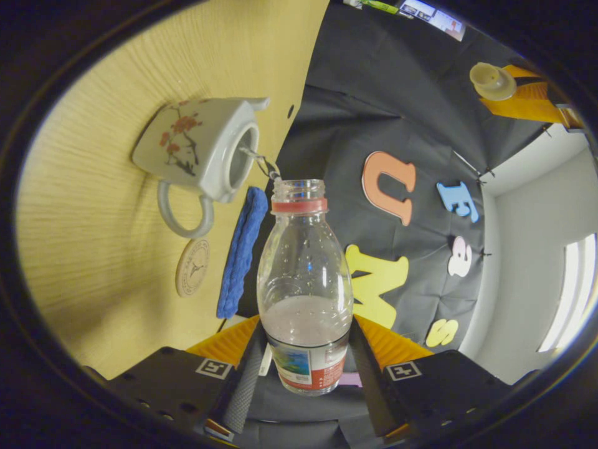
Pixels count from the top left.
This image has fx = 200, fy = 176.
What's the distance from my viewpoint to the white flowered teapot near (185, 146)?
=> about 6.8cm
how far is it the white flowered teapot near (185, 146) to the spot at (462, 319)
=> about 137.4cm
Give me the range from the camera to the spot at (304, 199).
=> about 10.6cm
